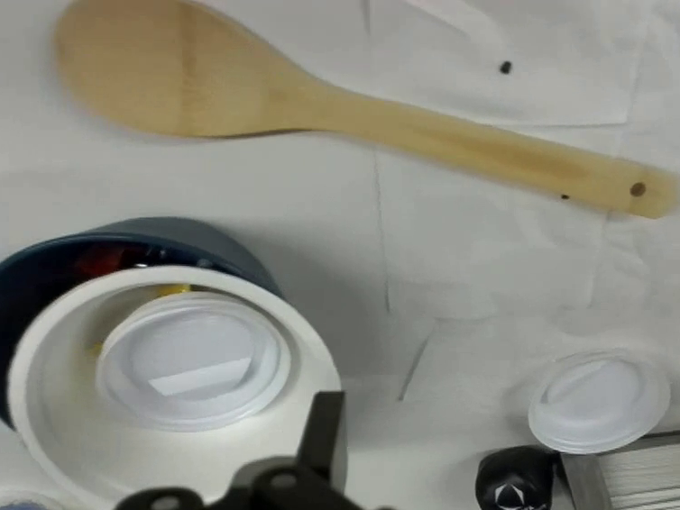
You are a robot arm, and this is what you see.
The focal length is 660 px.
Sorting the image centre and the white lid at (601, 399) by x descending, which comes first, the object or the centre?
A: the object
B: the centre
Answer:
A
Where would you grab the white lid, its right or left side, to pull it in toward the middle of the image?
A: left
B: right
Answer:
A
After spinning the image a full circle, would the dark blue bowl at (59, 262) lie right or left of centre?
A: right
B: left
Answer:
B
